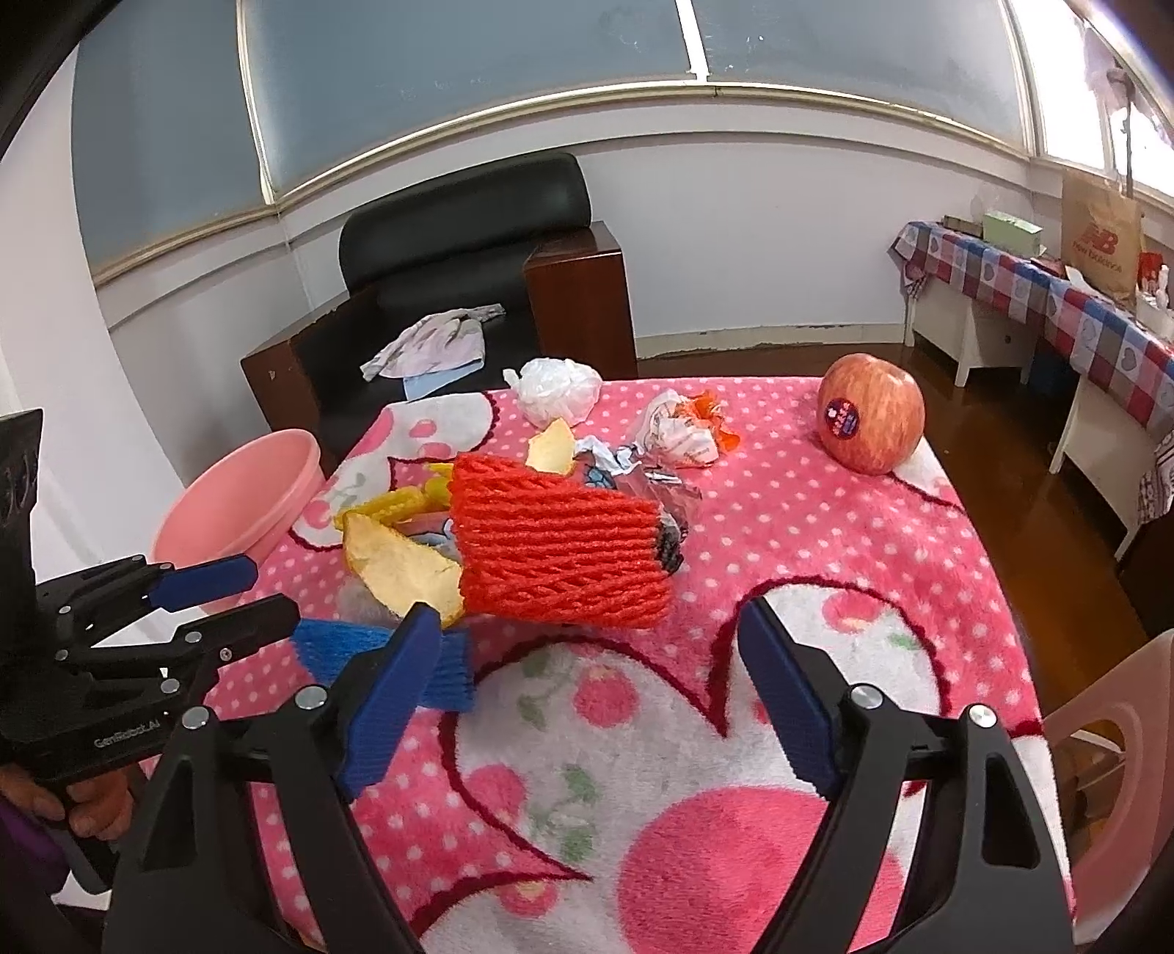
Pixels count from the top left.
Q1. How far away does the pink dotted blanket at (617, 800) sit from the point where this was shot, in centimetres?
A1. About 15 cm.

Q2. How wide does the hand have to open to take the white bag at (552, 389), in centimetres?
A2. About 7 cm.

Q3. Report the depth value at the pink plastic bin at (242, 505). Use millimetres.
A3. About 429 mm.

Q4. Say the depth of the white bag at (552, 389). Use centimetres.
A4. About 34 cm.

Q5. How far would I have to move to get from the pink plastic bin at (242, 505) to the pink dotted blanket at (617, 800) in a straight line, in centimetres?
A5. About 52 cm.

